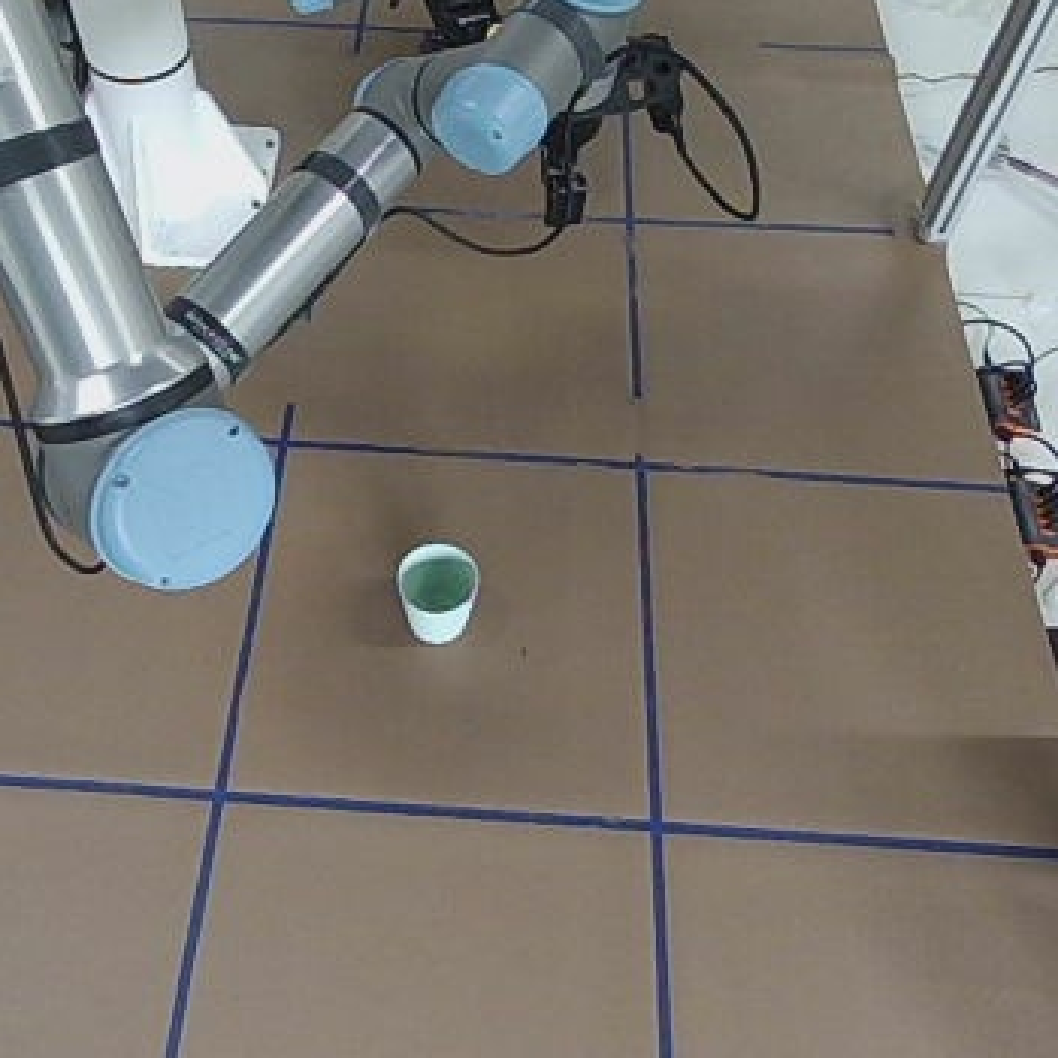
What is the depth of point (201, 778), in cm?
103.3
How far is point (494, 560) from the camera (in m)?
1.17
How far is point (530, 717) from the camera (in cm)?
106.7
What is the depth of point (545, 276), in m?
1.40
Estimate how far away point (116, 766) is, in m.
1.04
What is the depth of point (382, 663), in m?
1.10
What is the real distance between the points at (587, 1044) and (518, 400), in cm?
67.3
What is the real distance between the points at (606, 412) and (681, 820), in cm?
47.1
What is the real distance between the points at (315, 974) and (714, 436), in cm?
70.4
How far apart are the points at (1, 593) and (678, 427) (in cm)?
75.4
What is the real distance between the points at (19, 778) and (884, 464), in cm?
95.5
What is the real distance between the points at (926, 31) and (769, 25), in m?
0.36
